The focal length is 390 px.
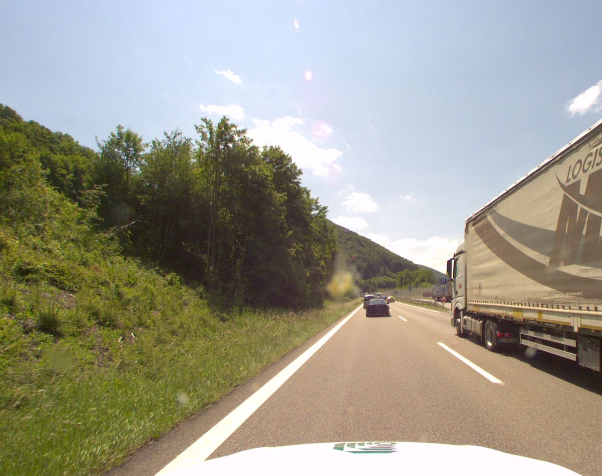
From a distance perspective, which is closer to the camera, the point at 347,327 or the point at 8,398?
the point at 8,398

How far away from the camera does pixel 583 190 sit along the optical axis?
5564 mm

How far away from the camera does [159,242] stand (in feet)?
109

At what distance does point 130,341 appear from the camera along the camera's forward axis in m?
11.6

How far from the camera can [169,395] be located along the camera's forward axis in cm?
538

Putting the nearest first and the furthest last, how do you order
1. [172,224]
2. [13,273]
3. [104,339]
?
[104,339], [13,273], [172,224]

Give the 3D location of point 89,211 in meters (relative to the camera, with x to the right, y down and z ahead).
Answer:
(-11.65, -1.25, 24.54)

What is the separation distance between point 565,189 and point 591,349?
2642 millimetres

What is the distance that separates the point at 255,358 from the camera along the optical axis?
8855 mm

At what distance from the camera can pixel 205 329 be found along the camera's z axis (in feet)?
47.0

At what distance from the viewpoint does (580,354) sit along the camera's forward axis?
5.53m

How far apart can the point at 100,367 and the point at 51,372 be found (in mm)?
1884

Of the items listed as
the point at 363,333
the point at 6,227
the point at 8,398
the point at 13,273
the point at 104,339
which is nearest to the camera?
the point at 8,398

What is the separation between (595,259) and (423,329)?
41.3 feet

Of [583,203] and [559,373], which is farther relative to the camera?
[559,373]

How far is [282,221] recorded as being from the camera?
26485 millimetres

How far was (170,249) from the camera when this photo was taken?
104ft

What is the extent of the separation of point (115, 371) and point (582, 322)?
8906mm

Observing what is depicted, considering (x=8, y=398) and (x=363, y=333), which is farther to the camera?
(x=363, y=333)

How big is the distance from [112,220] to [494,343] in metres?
28.1

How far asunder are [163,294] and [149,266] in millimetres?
9658

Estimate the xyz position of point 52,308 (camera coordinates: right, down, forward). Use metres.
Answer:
(-5.89, 1.75, 10.29)

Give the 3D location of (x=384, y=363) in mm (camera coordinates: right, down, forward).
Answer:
(1952, 2865, 8512)
